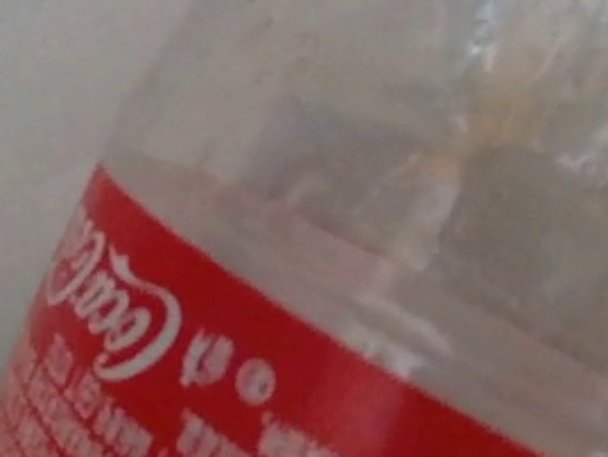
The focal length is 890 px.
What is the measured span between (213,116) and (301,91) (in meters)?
0.01

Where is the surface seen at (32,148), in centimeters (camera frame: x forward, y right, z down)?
(10.6, -3.2, -0.9)

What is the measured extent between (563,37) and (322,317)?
0.200 ft

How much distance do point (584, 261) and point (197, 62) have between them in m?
0.05

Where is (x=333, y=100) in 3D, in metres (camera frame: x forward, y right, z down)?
(0.105, 0.003, -0.015)

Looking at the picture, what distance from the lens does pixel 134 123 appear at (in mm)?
104

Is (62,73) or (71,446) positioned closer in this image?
(71,446)

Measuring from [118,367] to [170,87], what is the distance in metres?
0.05

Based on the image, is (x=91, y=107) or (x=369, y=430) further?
(x=91, y=107)

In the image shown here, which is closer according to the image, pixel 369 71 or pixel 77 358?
pixel 77 358

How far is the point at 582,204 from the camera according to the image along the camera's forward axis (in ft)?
0.34

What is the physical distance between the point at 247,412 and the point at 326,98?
5.6cm

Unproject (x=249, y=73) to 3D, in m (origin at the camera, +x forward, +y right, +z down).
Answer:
(0.104, -0.006, -0.018)

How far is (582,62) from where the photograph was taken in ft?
0.34

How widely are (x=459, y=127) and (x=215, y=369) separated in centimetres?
5.6

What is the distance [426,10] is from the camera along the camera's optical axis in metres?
0.10

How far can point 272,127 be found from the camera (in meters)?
0.10

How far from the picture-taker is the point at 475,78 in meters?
0.10

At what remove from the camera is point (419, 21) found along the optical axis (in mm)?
104

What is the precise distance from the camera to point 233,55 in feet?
0.34

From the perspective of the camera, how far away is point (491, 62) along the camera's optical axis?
0.10m
